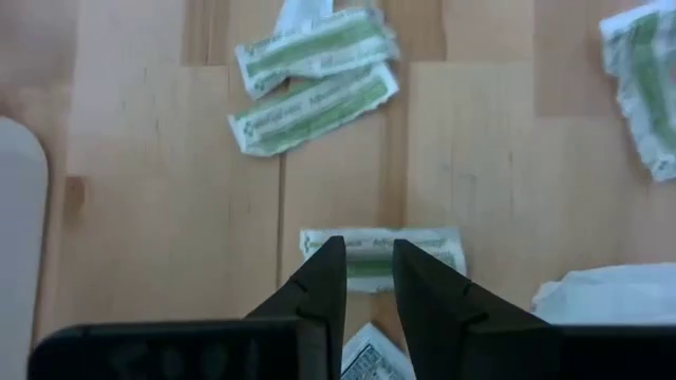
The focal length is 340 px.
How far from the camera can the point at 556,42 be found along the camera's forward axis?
11.9 cm

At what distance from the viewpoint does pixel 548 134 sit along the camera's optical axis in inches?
4.61

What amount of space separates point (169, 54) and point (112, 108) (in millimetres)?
31

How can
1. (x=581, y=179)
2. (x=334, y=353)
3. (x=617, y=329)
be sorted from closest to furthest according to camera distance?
(x=617, y=329) < (x=334, y=353) < (x=581, y=179)

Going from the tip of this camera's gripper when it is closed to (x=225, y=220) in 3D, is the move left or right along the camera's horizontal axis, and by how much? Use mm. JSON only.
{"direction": "left", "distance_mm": 52}

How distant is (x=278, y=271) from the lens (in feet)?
0.400

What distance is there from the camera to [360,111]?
12.3 centimetres

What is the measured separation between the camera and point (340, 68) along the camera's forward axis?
123mm

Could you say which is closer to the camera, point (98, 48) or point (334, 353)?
point (334, 353)

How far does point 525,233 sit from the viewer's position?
115 mm

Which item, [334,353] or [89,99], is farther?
[89,99]

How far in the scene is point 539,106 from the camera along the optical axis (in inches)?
4.65

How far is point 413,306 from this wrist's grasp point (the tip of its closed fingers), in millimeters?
30

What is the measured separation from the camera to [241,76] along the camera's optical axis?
128 millimetres

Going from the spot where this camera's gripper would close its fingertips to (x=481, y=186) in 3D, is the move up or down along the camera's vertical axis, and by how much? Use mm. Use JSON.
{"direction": "up", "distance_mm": 22}

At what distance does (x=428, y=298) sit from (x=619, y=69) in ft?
0.358

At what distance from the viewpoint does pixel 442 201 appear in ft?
0.389

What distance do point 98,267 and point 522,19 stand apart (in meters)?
0.180

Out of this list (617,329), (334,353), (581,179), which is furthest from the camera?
(581,179)

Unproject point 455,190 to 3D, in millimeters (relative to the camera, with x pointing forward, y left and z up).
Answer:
(119, -40, 1)

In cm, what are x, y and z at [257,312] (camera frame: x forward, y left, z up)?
(6.3, 1.5, -2.2)

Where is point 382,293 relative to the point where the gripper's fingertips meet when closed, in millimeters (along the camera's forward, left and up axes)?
(9, -4, -16)

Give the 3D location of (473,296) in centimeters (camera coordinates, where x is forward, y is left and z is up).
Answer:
(6.9, -2.7, -2.1)

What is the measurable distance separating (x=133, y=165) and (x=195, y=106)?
0.108 ft

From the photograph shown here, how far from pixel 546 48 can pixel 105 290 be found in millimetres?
184

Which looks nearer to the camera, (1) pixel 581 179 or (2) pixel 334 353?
(2) pixel 334 353

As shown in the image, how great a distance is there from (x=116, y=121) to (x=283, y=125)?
6.7cm
